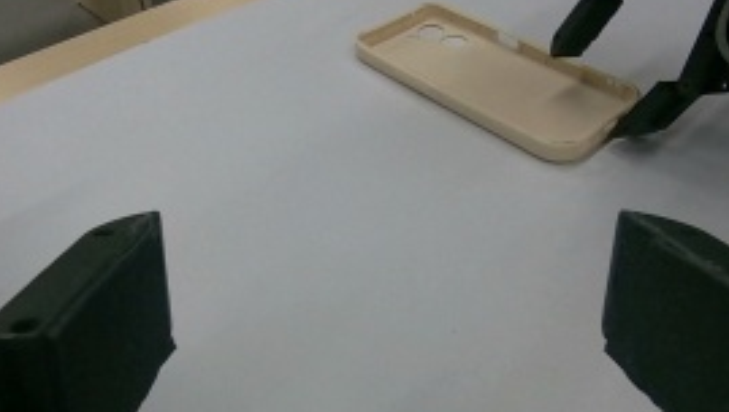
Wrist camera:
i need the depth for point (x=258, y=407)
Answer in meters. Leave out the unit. 0.211
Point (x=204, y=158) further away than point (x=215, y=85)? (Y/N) N
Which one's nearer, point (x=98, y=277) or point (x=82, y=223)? point (x=98, y=277)
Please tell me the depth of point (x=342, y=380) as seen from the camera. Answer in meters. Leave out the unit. 0.219
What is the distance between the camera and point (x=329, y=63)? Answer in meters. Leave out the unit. 0.392
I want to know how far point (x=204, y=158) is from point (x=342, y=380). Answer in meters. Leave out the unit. 0.158
